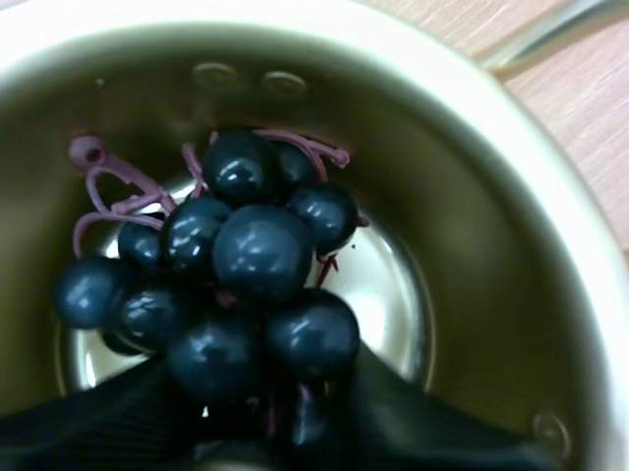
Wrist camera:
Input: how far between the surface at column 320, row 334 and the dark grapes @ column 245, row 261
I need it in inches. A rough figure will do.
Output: 1in.
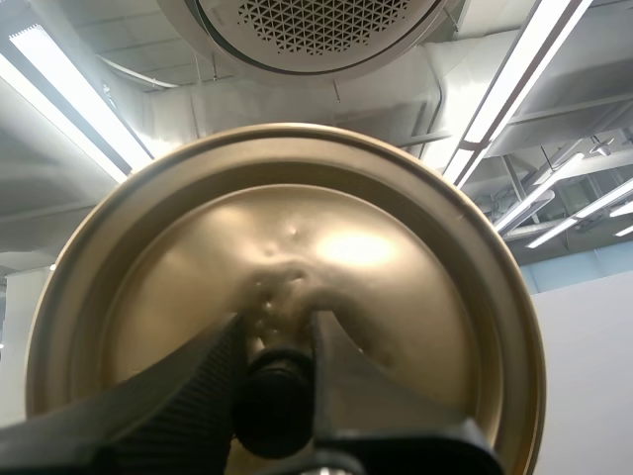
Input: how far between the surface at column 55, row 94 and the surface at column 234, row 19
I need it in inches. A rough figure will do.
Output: 28in.
